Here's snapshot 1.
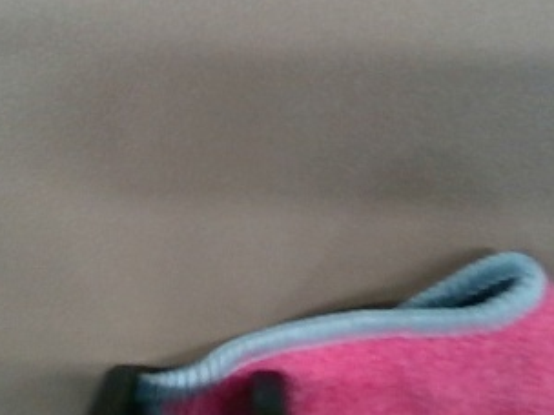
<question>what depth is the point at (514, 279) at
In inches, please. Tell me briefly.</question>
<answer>It's about 6.0 in away.</answer>
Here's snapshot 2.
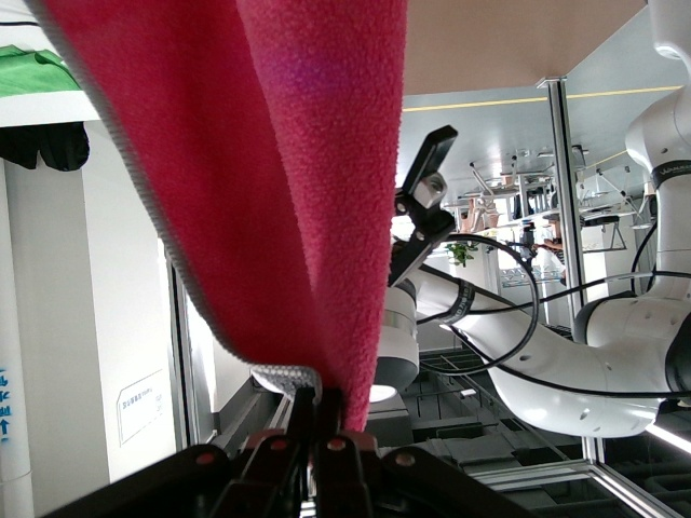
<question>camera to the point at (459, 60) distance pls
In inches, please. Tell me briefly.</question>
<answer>The depth is 41.4 in.</answer>
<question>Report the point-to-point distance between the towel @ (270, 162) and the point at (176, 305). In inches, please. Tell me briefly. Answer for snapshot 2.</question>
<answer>About 42.0 in, straight-line.</answer>
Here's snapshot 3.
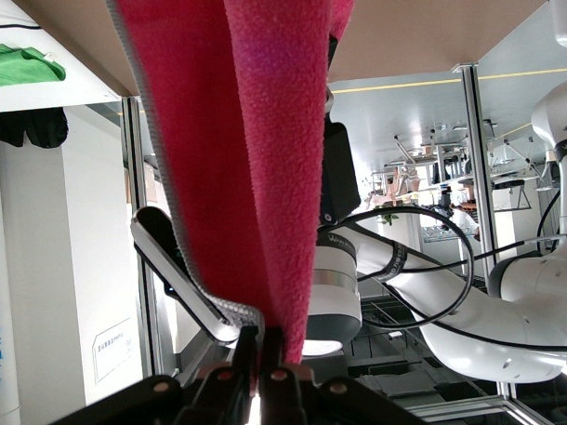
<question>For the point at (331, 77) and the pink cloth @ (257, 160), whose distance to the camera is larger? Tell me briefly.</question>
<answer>It's the point at (331, 77).</answer>
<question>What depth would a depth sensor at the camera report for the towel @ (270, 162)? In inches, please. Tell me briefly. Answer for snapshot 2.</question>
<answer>Its depth is about 7.9 in.</answer>
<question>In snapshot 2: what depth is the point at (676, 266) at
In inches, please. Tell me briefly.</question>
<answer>Its depth is about 19.6 in.</answer>
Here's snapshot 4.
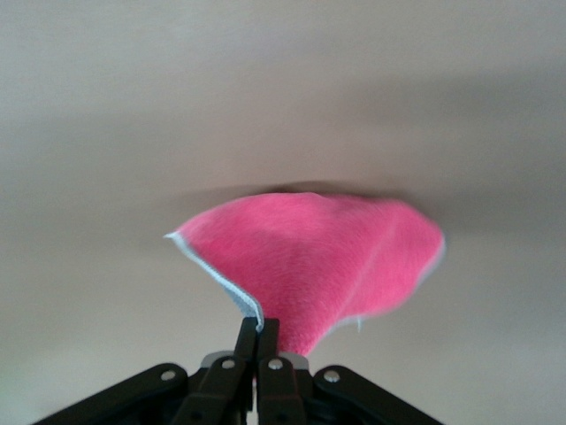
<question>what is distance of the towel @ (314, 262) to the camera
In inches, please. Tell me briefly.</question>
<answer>Somewhere near 7.8 in.</answer>
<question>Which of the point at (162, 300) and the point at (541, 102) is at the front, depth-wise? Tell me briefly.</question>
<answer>The point at (541, 102) is nearer the lens.</answer>
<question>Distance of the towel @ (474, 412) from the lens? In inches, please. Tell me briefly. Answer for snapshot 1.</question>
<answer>Somewhere near 5.8 in.</answer>
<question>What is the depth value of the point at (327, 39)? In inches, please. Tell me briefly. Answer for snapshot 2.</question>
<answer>It's roughly 6.0 in from the lens.</answer>
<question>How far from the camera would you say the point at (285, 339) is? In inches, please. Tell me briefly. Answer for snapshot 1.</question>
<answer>About 5.9 in from the camera.</answer>
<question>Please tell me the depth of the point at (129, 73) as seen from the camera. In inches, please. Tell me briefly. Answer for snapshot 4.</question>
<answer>Around 11.1 in.</answer>
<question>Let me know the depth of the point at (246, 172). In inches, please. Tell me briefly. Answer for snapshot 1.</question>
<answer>It's about 5.7 in away.</answer>
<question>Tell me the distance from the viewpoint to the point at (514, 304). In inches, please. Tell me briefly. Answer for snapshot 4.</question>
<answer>Approximately 13.4 in.</answer>
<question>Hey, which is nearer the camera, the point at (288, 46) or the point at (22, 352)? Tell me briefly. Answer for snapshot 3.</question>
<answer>It's the point at (288, 46).</answer>
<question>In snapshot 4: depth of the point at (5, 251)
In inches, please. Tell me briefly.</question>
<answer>Estimated at 15.2 in.</answer>
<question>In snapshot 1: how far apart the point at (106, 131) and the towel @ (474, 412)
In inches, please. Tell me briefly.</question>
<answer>My estimate is 3.7 in.</answer>
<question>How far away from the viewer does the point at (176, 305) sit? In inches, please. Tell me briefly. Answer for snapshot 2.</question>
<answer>The depth is 45.6 in.</answer>
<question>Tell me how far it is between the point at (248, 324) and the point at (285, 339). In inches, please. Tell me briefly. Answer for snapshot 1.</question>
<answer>Looks like 0.4 in.</answer>
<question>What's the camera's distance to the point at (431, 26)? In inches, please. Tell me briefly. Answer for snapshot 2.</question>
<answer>35.1 in.</answer>
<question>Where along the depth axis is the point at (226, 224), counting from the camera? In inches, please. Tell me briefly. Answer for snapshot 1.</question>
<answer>It's roughly 5.8 in from the lens.</answer>
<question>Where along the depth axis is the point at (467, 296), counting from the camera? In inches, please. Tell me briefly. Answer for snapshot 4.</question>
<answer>Maybe 13.5 in.</answer>
